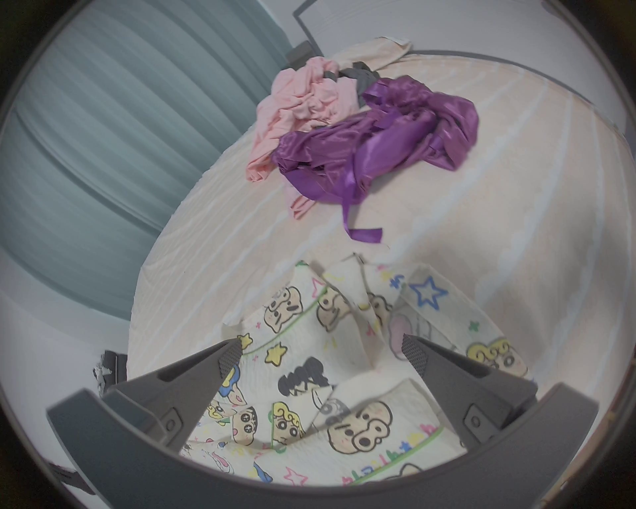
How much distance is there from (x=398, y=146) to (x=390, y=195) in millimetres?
52

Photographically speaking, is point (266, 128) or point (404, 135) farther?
point (266, 128)

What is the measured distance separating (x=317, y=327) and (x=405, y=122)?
224 mm

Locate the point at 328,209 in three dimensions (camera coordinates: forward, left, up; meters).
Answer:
(0.208, -0.014, 0.056)

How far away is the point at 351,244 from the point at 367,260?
26mm

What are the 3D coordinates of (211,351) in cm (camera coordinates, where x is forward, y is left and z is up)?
(6.4, 4.8, -4.3)

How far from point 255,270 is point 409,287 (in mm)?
188

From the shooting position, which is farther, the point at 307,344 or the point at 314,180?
the point at 314,180

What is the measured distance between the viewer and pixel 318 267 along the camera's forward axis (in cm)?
17.9

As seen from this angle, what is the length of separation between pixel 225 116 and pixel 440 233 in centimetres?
143.4

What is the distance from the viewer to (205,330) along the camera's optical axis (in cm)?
23.2

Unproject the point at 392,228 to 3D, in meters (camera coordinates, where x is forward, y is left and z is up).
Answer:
(0.157, -0.072, 0.025)

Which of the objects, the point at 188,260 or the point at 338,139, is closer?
the point at 338,139

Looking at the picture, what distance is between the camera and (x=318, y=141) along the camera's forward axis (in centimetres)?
21.7

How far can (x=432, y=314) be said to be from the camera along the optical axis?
0.108 metres

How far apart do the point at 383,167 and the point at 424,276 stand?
10.9cm

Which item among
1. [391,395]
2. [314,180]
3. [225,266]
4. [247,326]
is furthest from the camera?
[225,266]

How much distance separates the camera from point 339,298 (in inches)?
5.46

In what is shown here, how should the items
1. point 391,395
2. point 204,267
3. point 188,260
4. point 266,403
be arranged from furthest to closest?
point 188,260
point 204,267
point 266,403
point 391,395

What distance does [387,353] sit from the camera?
0.363 feet

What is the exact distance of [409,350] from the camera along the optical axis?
0.253 feet

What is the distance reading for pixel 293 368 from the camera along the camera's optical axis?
13.3 centimetres

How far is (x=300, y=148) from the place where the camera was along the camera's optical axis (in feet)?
0.795
